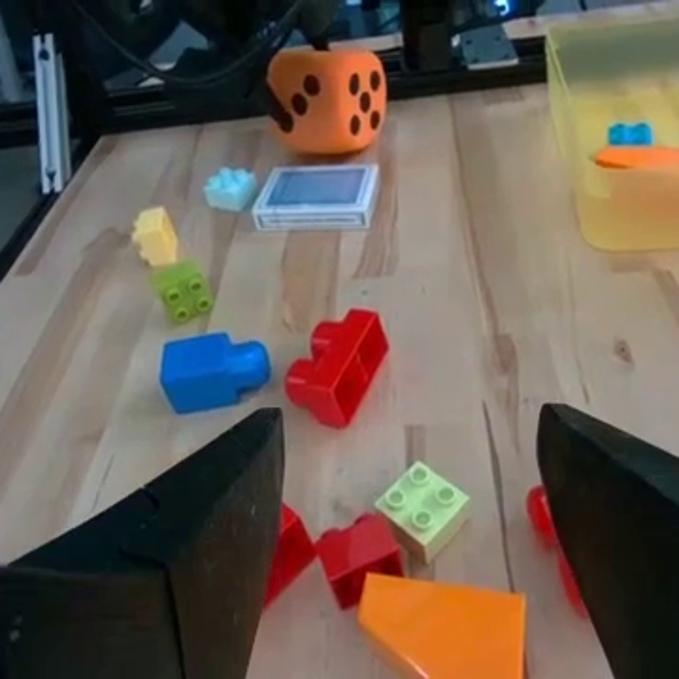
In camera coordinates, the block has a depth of 13 in.
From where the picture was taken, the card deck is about 19 in away.
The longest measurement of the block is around 3 in.
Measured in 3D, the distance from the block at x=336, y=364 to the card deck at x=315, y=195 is 8 in.
